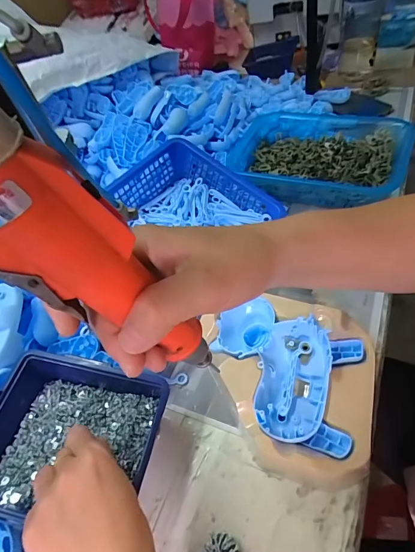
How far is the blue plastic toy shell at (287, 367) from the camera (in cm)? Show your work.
Edges: (216, 318), (361, 362)
Actual size: about 15.2 cm
Apparent size = sqrt((361 - 216)^2 + (362 - 318)^2) = 152 px
Focal length: about 350 px
Depth = focal length * actual size / apparent size = 350 * 15.2 / 152 = 35.0 cm
